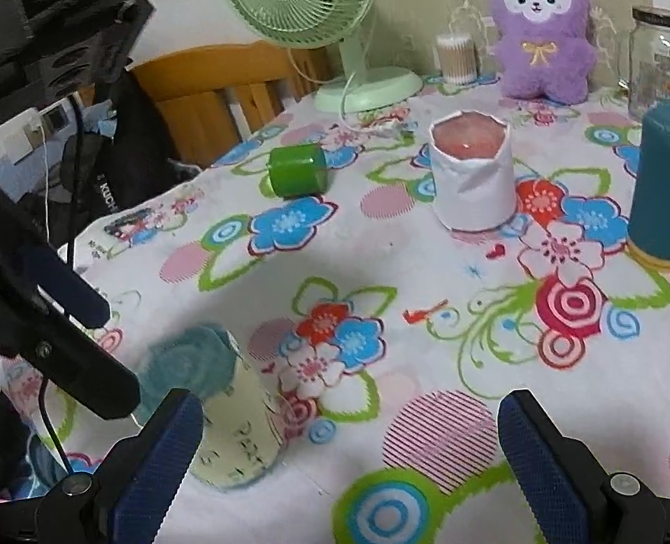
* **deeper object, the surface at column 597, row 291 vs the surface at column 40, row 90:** surface at column 597, row 291
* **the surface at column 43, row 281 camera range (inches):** 6.9
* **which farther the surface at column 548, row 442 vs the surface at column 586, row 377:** surface at column 586, row 377
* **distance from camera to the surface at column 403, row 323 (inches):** 10.7
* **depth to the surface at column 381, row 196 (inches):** 15.3
